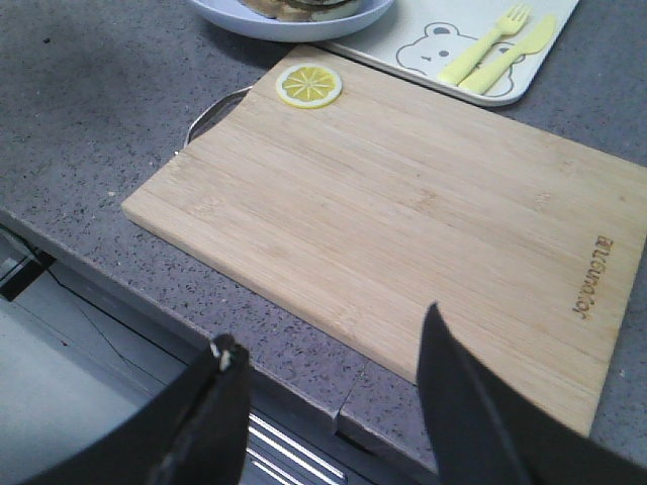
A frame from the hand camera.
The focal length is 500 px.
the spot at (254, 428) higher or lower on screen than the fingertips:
lower
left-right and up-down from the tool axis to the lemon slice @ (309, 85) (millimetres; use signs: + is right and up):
[-15, 37]
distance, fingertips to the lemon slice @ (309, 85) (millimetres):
356
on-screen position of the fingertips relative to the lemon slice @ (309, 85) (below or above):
below
